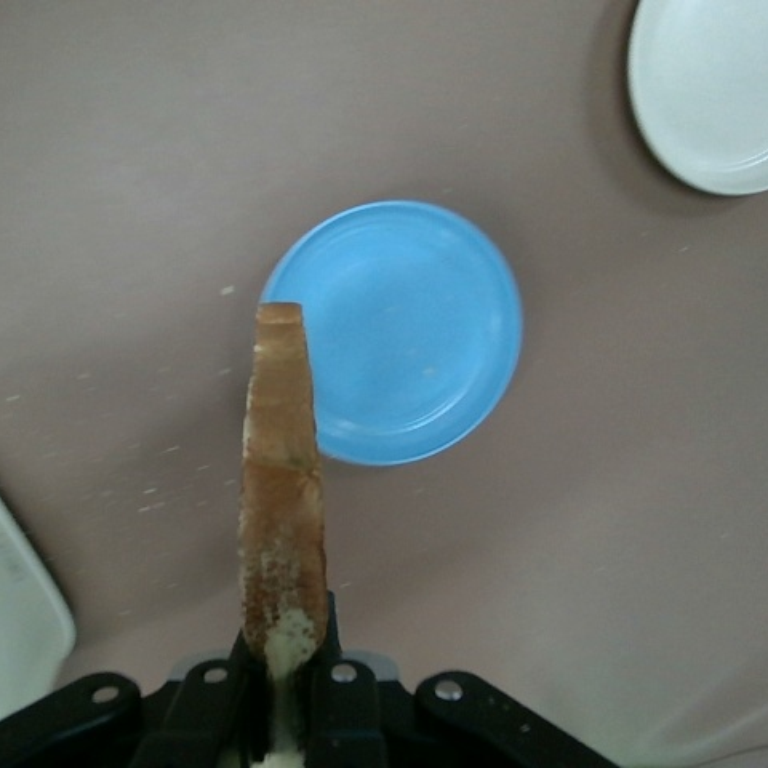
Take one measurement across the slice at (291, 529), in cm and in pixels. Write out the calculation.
True size ≈ 1.8 cm
Opposite edges: (239, 531), (324, 528)
Size in pixels = sqrt((324 - 239)^2 + (531 - 528)^2) = 85 px
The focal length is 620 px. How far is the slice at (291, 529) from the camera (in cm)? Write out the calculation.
Depth = focal length * true size / size in pixels = 620 * 1.8 / 85 = 13.1 cm
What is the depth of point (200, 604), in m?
0.53
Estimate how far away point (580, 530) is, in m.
0.56
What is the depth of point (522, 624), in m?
0.58
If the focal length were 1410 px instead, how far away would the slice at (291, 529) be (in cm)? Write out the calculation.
Depth = focal length * true size / size in pixels = 1410 * 1.8 / 85 = 29.9 cm
